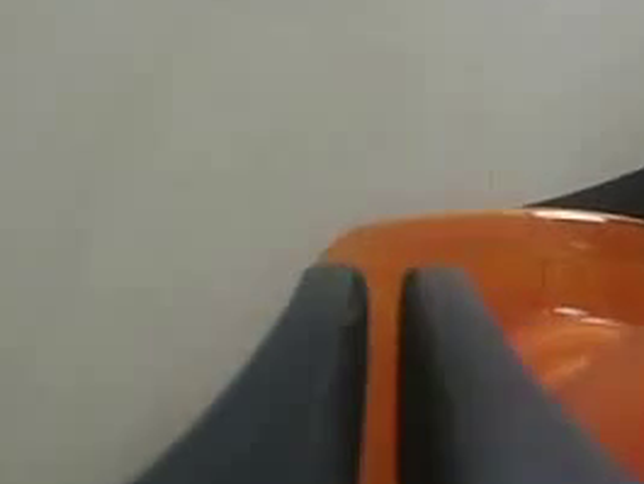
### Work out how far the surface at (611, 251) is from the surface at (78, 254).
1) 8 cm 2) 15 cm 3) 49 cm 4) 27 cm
4)

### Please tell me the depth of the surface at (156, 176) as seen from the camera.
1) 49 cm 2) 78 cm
1)

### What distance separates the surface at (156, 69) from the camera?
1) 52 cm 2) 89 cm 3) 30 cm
1)

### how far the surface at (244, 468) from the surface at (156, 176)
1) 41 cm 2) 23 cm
1)

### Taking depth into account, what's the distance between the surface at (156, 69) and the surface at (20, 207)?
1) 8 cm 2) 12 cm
1)

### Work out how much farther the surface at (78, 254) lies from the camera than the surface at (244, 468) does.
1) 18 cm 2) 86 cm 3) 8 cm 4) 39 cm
4)

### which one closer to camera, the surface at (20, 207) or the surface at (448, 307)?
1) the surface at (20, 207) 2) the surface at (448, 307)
2)

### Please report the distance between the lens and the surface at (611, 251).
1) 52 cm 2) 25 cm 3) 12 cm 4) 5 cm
2)

